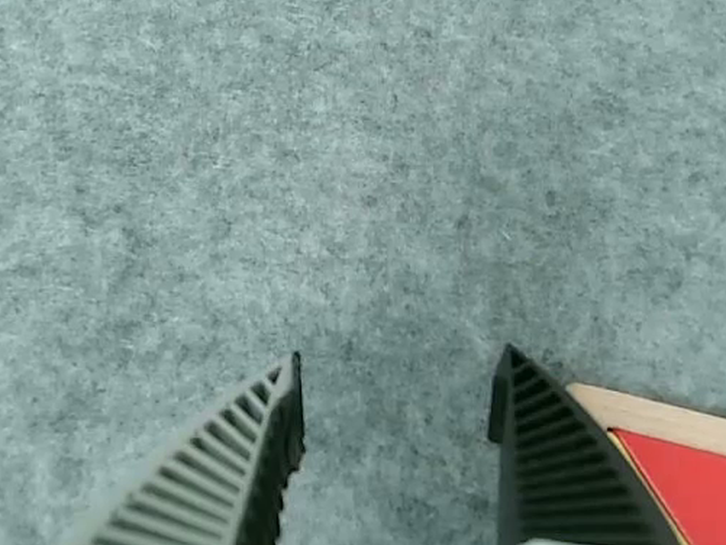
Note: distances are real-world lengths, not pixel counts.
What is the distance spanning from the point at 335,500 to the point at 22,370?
0.079 m

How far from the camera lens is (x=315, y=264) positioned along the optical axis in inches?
6.62

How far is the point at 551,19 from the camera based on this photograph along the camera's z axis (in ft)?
0.639

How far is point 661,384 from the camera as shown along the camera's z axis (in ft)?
0.550

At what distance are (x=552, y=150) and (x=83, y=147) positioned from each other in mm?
125

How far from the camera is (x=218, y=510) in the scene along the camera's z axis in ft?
0.288

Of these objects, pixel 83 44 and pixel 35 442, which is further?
pixel 83 44

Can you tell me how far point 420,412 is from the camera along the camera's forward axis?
161mm

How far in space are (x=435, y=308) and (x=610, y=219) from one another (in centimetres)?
5.4

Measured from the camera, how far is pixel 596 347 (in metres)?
0.169

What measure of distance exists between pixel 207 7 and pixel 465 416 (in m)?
0.131

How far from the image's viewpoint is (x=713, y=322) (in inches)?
6.79

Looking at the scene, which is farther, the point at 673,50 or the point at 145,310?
the point at 673,50

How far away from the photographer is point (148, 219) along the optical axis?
167 millimetres

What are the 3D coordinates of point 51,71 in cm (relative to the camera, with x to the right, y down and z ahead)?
(-8.3, -5.3, 17.6)

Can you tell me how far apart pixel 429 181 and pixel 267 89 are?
51 millimetres

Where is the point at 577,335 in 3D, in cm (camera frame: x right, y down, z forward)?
(5.5, 1.6, 16.9)

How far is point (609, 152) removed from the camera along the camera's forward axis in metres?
0.184

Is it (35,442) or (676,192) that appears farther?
(676,192)

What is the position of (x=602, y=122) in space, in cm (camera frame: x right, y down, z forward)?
(6.7, -4.2, 18.6)

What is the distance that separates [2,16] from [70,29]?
18 millimetres
